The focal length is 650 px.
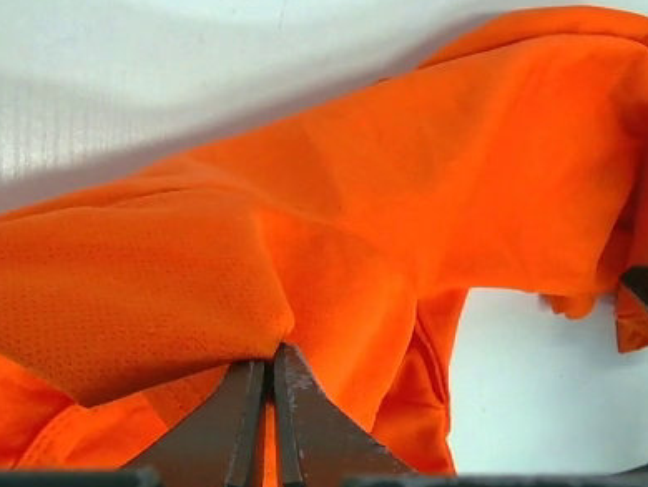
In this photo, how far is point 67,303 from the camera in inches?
5.44

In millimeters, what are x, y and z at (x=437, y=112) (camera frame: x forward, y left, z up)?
(295, -49, 57)

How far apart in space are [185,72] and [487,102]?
0.450 feet

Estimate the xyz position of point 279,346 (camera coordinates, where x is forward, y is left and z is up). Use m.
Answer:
(0.140, 0.010, -0.023)

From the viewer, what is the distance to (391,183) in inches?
11.05

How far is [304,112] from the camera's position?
0.877 ft

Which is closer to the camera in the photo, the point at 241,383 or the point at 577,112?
the point at 241,383

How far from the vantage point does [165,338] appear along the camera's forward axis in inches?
5.26

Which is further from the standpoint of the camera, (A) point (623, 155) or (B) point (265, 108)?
(A) point (623, 155)

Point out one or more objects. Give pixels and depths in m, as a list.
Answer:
- shirt (407, 206): 0.287 m

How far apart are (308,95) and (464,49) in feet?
0.283

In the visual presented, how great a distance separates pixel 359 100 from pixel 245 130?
49 millimetres

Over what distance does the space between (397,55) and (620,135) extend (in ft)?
0.504

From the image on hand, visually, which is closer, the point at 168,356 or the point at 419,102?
the point at 168,356

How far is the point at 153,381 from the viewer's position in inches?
5.23

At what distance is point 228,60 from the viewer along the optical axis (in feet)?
0.881

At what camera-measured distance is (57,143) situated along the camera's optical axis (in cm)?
23.0

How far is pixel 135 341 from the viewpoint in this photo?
0.436 ft
